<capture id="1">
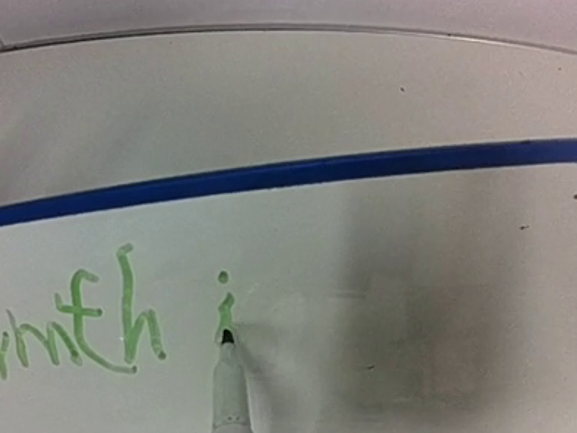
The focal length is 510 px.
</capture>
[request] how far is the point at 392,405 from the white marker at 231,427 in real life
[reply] 6.0 cm
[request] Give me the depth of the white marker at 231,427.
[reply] 10.3 cm
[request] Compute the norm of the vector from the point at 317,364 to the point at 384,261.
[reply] 3.6 cm
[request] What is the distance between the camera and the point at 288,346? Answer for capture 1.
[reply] 13.8 cm
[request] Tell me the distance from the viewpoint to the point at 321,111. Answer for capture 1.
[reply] 45.1 cm
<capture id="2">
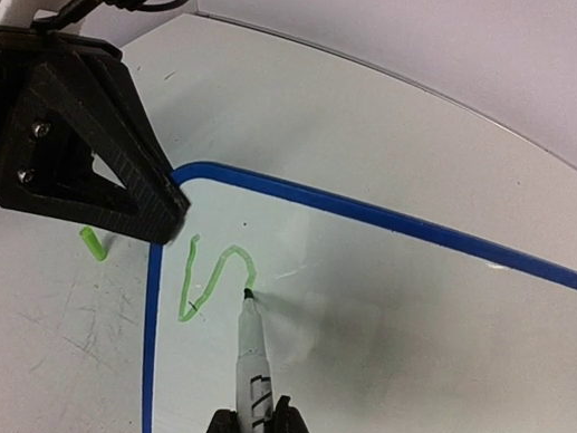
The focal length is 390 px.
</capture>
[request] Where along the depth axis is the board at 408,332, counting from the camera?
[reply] 12.7 cm
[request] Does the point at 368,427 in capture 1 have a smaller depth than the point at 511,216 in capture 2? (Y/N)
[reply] Y
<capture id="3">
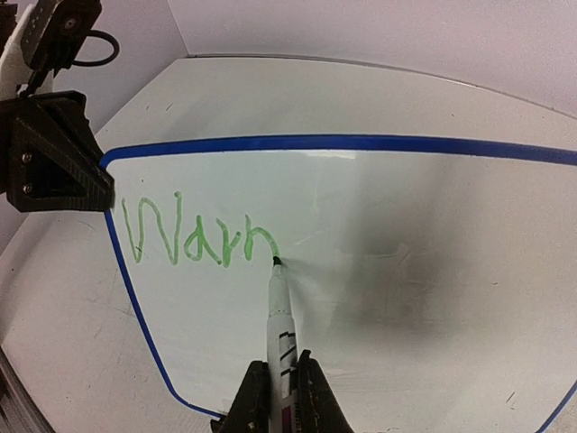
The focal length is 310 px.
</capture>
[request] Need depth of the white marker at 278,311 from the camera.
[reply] 11.3 cm
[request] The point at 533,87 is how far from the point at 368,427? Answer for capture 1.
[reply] 40.2 cm
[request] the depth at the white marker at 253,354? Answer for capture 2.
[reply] 10.8 cm
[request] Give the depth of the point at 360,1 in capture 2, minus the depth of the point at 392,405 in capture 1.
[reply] 37.7 cm
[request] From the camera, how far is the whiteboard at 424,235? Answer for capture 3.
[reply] 11.4 cm
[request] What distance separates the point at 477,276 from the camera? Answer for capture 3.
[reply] 11.4 cm
